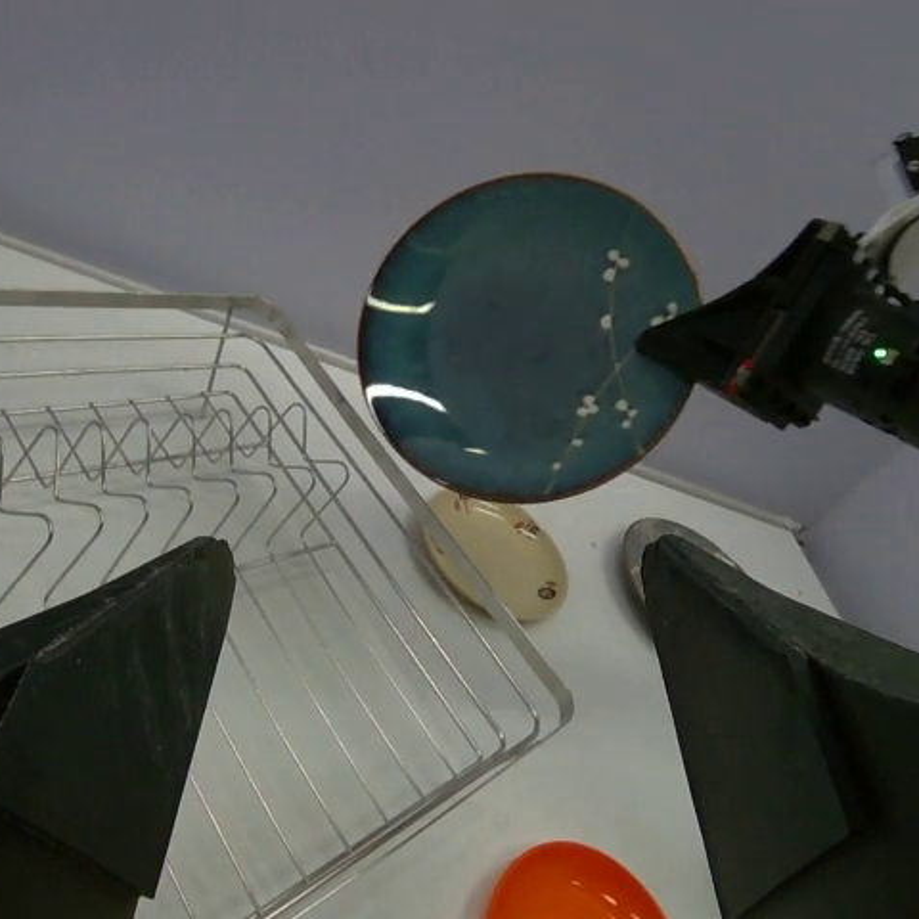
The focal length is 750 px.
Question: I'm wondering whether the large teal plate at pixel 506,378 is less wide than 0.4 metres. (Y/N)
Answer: Y

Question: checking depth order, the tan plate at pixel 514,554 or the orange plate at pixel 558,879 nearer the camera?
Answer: orange plate

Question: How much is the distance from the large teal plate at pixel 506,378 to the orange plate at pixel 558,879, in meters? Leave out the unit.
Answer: 0.328

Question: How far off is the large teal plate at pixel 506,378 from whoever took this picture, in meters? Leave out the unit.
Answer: 0.474

